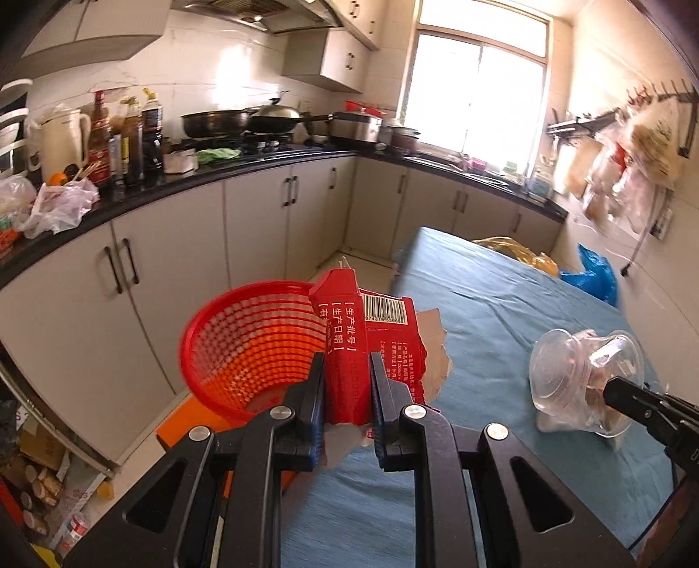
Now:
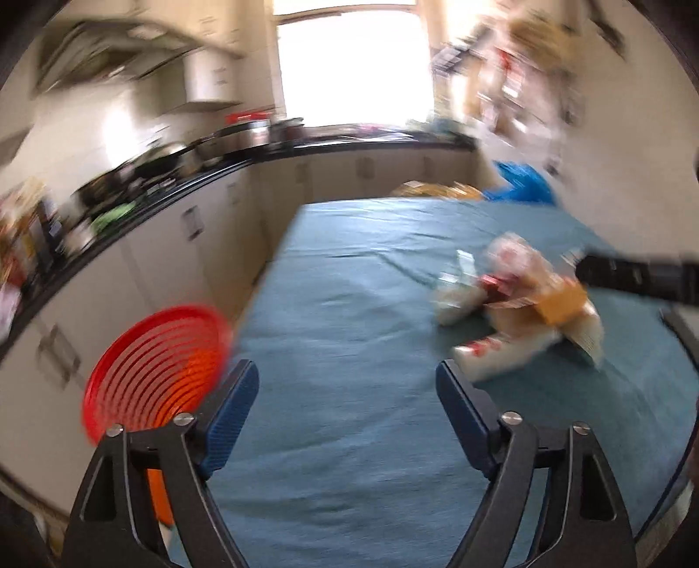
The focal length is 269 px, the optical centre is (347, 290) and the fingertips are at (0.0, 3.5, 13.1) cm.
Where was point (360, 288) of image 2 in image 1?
[476, 330]
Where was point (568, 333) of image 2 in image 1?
[609, 418]
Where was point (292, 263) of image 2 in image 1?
[419, 284]
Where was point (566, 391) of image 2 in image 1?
[593, 458]
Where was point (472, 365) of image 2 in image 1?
[546, 420]
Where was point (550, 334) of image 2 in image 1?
[599, 414]
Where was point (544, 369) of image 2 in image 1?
[584, 438]
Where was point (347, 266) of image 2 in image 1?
[466, 306]
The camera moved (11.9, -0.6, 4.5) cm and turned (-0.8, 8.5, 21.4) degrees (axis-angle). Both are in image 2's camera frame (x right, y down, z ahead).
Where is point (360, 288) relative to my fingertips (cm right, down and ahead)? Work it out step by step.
Same point in image 1: (476, 330)
Lens distortion: too large to triangulate
Depth by eye ≈ 31.1 cm
Right of the camera = (x - centre x) · depth / focal length = (360 - 347) · 31.1 / 269 = 1.5 cm
Down from the camera = (y - centre y) · depth / focal length = (288 - 290) · 31.1 / 269 = -0.2 cm
Offset = (right, down, depth) - fingertips = (1.5, -0.2, 31.1) - (0.0, 3.5, 13.1) = (1.5, -3.7, 18.0) cm
Between the fingers? no
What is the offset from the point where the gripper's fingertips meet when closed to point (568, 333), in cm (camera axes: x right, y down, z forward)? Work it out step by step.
Same point in image 1: (609, 418)
Lens distortion: too large to triangulate
Depth by eye ≈ 18.0 cm
Right of the camera ≈ 20.0 cm
Down from the camera ≈ 3.9 cm
Offset = (right, down, depth) - fingertips = (20.0, 3.9, 18.0) - (0.0, 3.5, 13.1) = (20.0, 0.4, 4.9) cm
Between the fingers? no
